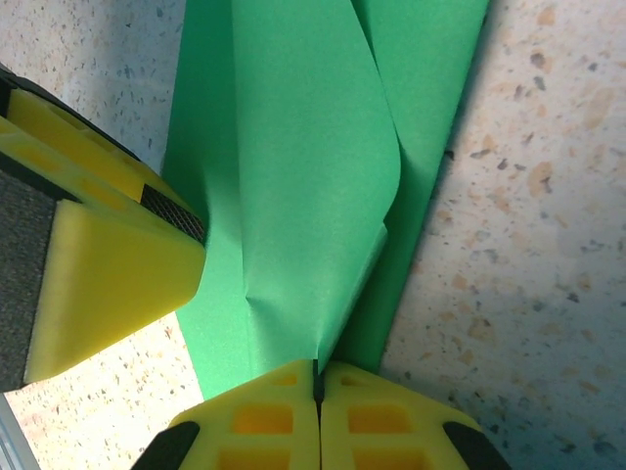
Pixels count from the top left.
the green paper near x=284, y=149 height off gripper centerline, wrist view (inches): up: 2
the green paper near x=284, y=149 depth along approach from the gripper tips (inches): 1
